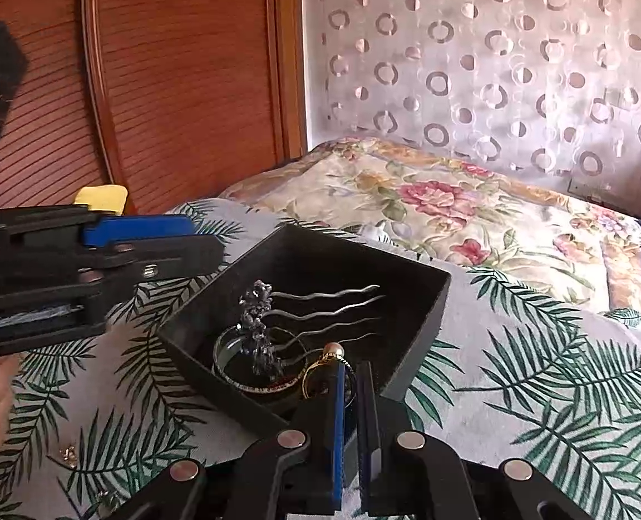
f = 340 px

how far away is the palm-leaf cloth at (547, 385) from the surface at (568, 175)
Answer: 193 centimeters
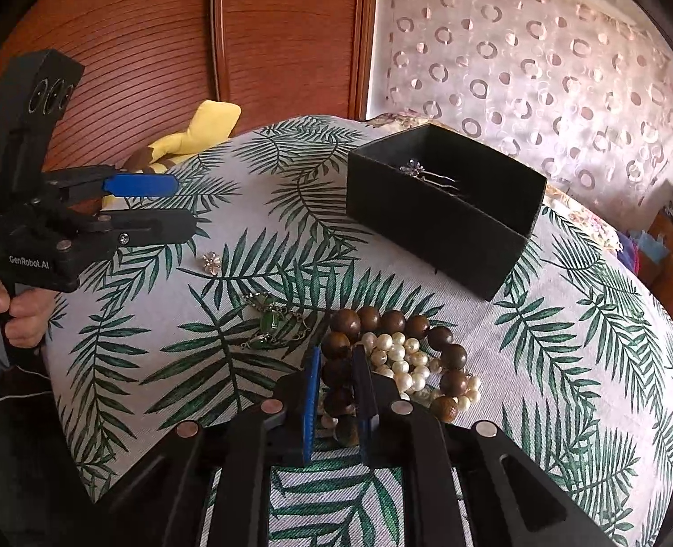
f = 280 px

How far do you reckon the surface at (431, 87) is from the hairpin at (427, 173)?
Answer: 205 centimeters
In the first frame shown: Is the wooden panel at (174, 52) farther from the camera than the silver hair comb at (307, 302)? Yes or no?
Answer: Yes
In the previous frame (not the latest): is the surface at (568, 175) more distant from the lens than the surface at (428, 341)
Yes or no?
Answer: Yes
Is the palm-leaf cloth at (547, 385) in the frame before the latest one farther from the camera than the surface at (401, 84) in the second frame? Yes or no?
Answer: No
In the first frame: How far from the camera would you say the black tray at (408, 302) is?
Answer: 21 centimeters
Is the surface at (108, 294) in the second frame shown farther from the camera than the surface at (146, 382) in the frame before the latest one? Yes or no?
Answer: No
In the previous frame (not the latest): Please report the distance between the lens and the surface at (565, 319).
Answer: 23 centimeters
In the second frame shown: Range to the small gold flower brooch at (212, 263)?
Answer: 18 centimeters
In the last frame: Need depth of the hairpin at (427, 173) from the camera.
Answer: 22 centimeters
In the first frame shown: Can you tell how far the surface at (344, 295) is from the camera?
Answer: 24 centimeters
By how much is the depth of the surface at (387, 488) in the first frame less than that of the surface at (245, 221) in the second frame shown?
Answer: 15 centimeters
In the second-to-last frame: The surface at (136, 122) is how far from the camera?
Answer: 79 centimeters
